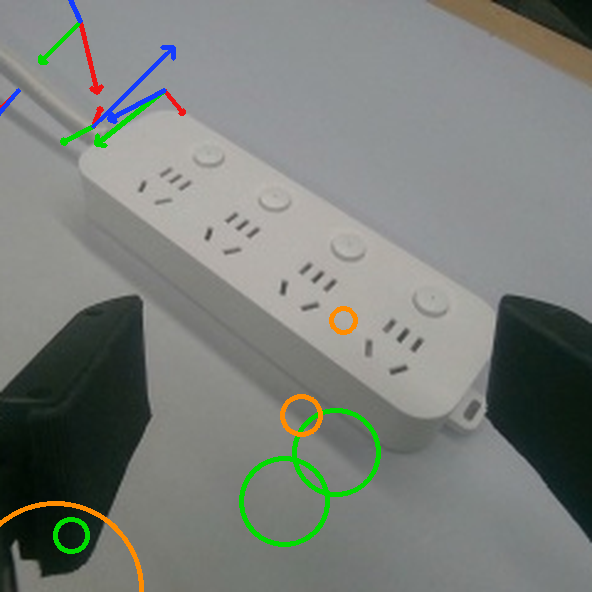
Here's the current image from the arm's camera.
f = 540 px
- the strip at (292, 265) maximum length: 20.1 centimetres
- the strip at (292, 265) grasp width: 7.3 centimetres
